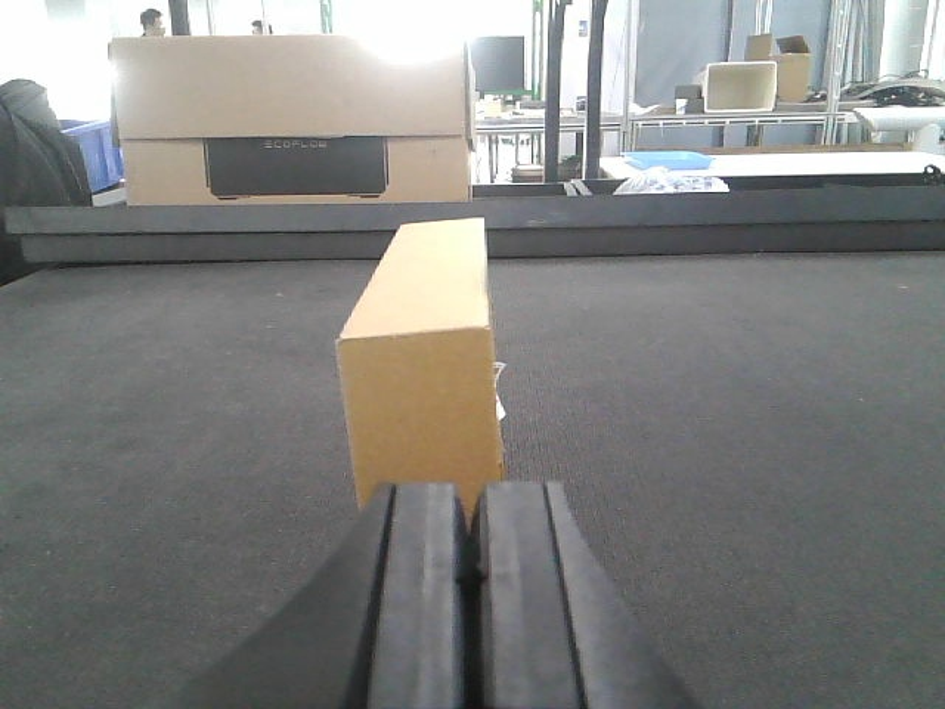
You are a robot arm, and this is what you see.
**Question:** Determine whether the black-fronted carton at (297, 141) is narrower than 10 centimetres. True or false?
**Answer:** false

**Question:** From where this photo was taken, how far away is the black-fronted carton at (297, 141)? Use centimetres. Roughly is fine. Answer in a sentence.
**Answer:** The distance between the lens and the black-fronted carton at (297, 141) is 100 centimetres.

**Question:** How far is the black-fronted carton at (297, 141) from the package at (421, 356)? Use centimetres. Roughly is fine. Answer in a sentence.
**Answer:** The black-fronted carton at (297, 141) and the package at (421, 356) sit about 82 centimetres from each other.

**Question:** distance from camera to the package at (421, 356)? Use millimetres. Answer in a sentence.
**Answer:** Looking through the camera, the package at (421, 356) is about 249 millimetres away.

